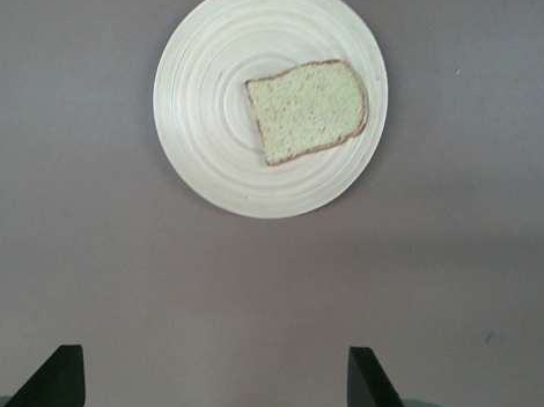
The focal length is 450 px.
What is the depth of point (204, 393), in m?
0.69
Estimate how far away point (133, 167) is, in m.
0.65
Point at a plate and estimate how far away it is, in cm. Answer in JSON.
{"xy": [259, 28], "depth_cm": 58.1}
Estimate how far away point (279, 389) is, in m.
0.68
